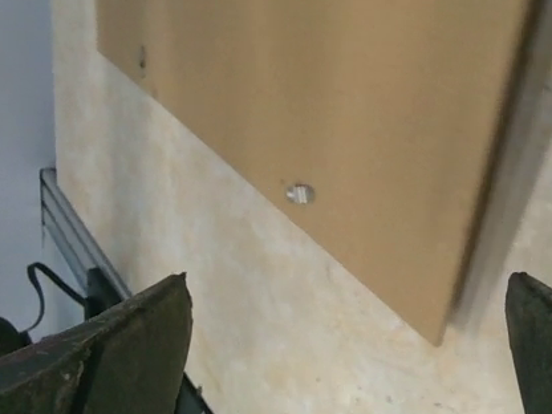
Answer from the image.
- Which is at a greater distance from the camera, point (52,145) or point (381,365)?
(1) point (52,145) (2) point (381,365)
- 1
- Camera distance of point (348,32)?
(1) 0.439 m (2) 0.861 m (3) 0.224 m
- 3
- Identify whichever of point (60,80) and point (350,413) lies farther from the camera.
(1) point (60,80) (2) point (350,413)
- 1
- How far are point (350,413) and point (195,170) from each other?
(1) 0.090 m (2) 0.046 m (3) 0.177 m
- 3
- Please compare point (490,55) and point (195,170) and say which is nearer to the camera.
(1) point (195,170) (2) point (490,55)
- 2
